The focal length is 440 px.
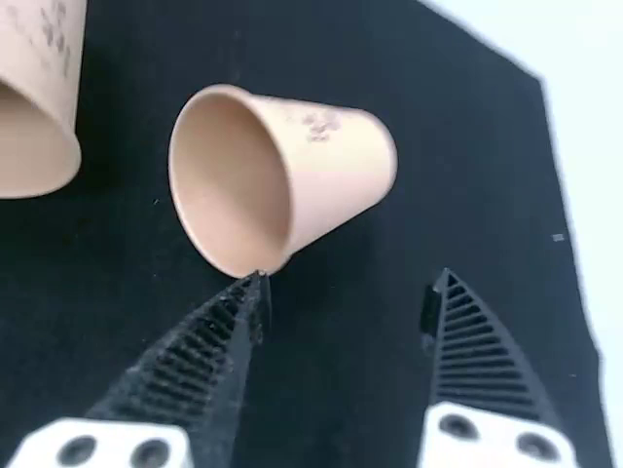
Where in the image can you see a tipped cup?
[282,185]

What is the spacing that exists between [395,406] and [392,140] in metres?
0.166

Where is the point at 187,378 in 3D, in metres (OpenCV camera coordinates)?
(-0.025, 0.032, 0.093)

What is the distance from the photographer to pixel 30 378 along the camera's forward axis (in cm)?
15.3

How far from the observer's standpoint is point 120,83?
0.200 m

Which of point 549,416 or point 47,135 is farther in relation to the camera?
point 47,135

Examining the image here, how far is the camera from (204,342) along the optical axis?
0.103 m

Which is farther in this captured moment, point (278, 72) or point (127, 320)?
point (278, 72)

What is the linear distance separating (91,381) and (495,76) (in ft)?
1.305

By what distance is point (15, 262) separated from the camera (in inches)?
6.28

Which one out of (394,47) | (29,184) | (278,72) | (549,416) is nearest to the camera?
(549,416)

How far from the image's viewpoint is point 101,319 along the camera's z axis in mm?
171

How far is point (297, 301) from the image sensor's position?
0.223m

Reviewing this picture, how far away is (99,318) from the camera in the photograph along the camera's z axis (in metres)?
0.170

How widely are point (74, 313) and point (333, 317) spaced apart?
122 millimetres

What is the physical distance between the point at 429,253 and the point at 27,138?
22.8cm

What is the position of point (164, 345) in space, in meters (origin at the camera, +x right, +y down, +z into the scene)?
(-0.032, 0.026, 0.100)

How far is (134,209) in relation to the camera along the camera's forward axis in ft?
0.620
